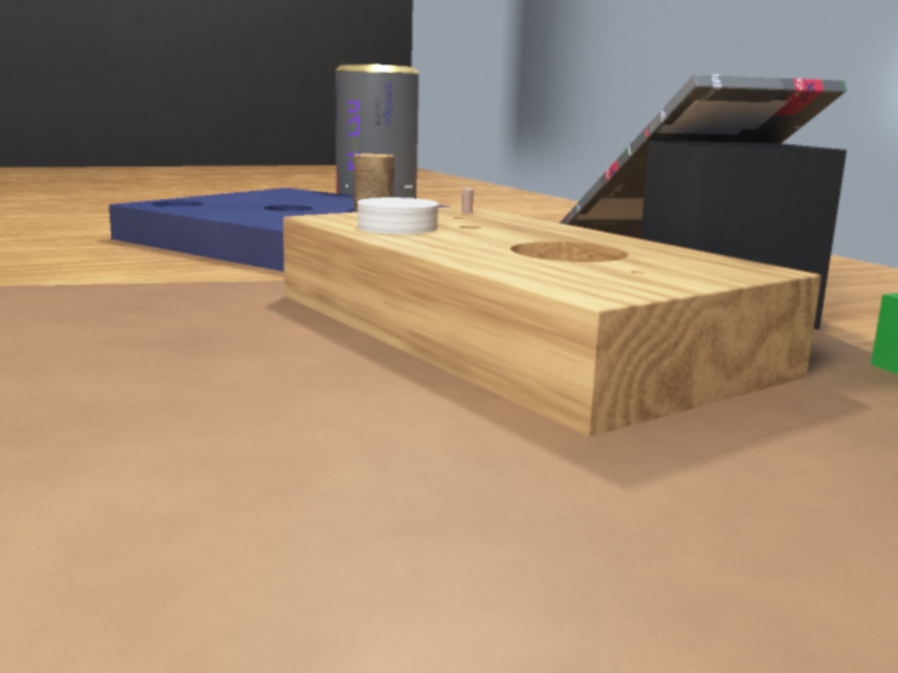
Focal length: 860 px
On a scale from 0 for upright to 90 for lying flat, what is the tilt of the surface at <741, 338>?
0°
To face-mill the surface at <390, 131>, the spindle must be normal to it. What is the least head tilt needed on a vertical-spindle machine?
90°
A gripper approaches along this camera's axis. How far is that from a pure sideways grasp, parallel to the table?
16°
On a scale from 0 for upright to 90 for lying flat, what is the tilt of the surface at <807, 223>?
0°
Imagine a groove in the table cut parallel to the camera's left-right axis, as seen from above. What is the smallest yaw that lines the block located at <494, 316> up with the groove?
55°
